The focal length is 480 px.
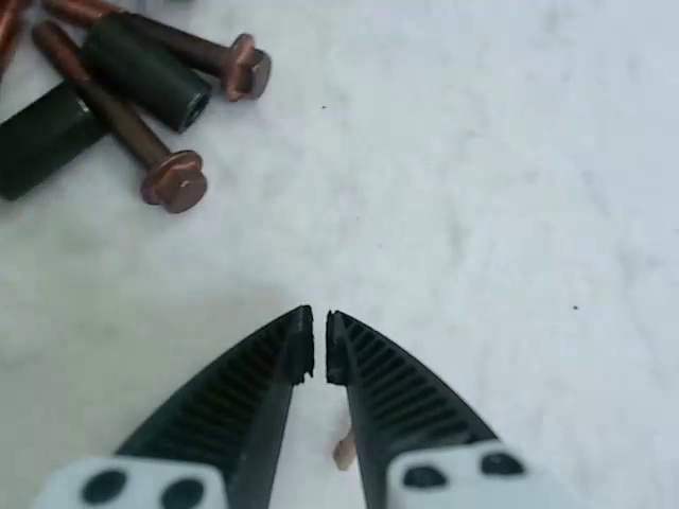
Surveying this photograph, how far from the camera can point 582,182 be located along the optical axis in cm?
16.6

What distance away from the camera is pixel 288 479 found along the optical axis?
13.9 cm

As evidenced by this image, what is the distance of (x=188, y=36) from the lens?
0.15 m

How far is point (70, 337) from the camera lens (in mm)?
141

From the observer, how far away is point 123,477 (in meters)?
0.07

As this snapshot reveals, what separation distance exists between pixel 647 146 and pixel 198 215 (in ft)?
0.52

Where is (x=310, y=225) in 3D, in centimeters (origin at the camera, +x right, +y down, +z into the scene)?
(-1.4, -1.0, 15.4)

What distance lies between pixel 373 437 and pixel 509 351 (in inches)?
3.17

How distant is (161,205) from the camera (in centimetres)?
14.5

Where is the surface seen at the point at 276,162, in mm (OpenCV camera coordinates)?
(-25, -30, 157)

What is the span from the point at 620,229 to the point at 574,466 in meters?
0.08

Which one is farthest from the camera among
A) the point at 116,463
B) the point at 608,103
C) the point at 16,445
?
the point at 608,103

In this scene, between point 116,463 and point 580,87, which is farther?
point 580,87

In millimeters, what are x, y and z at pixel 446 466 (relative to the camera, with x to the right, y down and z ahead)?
(15, 34, 77)

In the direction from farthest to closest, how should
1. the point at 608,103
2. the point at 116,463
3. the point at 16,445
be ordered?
the point at 608,103
the point at 16,445
the point at 116,463

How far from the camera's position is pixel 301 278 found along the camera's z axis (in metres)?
0.15

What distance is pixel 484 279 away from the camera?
156 millimetres

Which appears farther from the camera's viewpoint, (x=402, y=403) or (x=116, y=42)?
(x=116, y=42)

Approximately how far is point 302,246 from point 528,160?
83 mm

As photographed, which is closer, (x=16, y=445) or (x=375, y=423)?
(x=375, y=423)

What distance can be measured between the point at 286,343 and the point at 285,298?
1.36 inches

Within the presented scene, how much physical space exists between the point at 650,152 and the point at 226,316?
0.515 feet

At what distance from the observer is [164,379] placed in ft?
0.46
